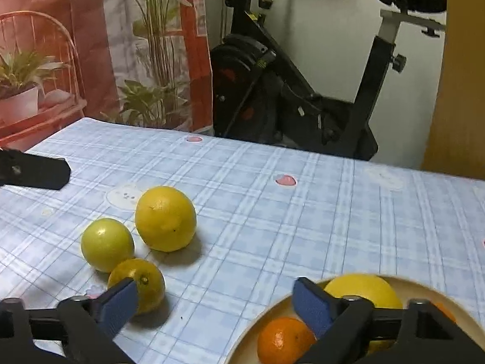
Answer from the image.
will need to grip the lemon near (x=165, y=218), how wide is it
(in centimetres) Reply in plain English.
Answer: Side to side, the width of the lemon near (x=165, y=218) is about 5.2 centimetres.
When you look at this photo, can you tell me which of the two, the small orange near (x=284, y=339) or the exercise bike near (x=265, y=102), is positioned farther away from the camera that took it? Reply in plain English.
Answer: Looking at the small orange near (x=284, y=339) and the exercise bike near (x=265, y=102), the one further back is the exercise bike.
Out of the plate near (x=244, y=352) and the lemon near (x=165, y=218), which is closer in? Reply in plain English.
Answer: In the comparison between the plate near (x=244, y=352) and the lemon near (x=165, y=218), the closer to the camera is the plate.
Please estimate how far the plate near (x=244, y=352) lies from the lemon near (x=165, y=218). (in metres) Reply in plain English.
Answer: The 3D distance between the plate near (x=244, y=352) and the lemon near (x=165, y=218) comes to 0.123 metres.
